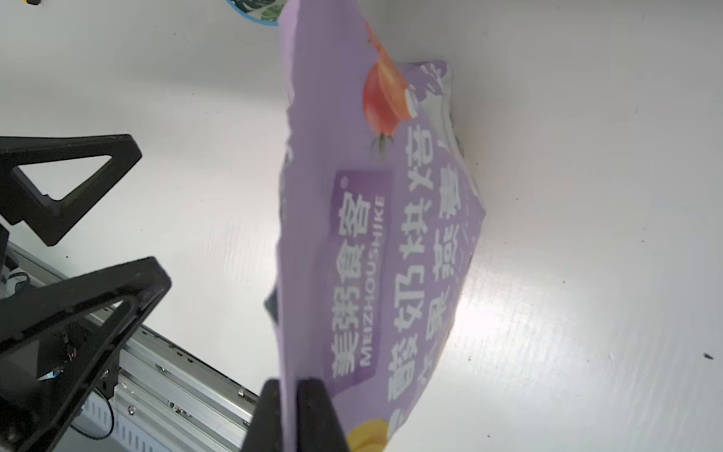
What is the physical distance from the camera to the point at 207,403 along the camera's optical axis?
0.41 meters

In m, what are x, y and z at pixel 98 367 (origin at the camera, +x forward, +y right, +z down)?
(0.148, -0.100, 0.050)

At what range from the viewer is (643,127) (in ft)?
0.80

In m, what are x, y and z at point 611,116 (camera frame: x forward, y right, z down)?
(0.246, 0.134, -0.058)

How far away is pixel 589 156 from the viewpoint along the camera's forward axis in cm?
25.3

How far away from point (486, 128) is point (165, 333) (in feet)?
1.17

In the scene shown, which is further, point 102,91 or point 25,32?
point 25,32

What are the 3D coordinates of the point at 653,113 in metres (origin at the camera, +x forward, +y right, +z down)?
(0.239, 0.151, -0.058)

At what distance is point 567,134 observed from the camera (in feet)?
0.83

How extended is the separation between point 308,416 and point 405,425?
0.899 ft

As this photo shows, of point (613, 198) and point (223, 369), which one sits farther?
point (223, 369)

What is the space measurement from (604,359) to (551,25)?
18.3 centimetres

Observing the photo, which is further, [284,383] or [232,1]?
[232,1]

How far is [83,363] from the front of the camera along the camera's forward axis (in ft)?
0.47

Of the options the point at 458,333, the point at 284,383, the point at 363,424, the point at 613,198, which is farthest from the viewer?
the point at 458,333

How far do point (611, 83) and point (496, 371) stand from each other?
0.18 meters

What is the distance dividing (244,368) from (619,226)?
12.06 inches

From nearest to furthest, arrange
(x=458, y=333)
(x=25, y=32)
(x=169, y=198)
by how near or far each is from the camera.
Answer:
(x=458, y=333)
(x=169, y=198)
(x=25, y=32)

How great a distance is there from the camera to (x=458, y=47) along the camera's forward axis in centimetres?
26.0

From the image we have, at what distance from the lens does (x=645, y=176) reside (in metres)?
0.25

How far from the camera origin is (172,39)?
0.33 meters

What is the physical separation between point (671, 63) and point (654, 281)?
0.357 ft

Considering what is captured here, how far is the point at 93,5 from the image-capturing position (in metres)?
0.36
